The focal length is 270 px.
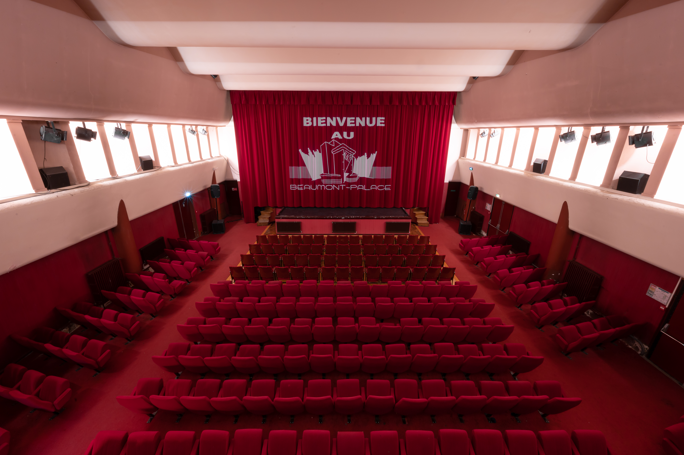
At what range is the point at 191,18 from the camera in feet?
16.1

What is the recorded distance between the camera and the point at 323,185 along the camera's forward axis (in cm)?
1398

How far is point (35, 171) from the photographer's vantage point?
602cm

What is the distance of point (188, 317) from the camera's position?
7.08 metres

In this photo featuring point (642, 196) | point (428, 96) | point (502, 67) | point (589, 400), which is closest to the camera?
point (589, 400)

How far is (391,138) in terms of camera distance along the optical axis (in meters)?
13.3

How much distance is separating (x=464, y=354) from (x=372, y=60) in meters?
8.39

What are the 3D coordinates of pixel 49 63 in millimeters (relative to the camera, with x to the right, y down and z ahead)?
(-4929, -2764, 4469)

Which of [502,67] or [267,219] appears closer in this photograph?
[502,67]

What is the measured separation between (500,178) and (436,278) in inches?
221

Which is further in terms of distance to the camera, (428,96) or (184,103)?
(428,96)

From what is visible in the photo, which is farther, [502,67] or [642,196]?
[502,67]

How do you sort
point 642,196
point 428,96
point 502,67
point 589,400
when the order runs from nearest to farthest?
point 589,400
point 642,196
point 502,67
point 428,96

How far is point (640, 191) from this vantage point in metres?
6.44

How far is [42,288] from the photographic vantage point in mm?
6152

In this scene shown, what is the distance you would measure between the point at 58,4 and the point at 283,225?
377 inches

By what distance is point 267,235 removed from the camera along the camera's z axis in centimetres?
1135

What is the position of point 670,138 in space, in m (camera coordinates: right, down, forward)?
(7.29, -1.97, 5.88)

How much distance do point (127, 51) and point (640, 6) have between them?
9.72 metres

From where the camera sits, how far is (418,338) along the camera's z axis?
584cm

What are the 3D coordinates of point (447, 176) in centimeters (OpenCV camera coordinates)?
(591, -284, 1487)

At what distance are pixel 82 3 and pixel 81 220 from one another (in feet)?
15.6

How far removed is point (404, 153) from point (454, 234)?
4794 millimetres
